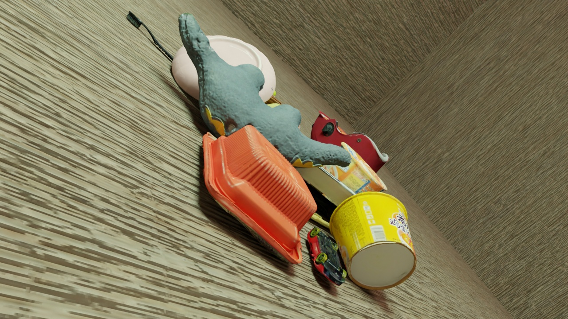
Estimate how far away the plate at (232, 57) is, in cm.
73.8
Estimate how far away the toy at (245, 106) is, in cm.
64.1
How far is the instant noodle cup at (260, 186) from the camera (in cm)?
53.7
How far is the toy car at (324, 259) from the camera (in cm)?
58.4
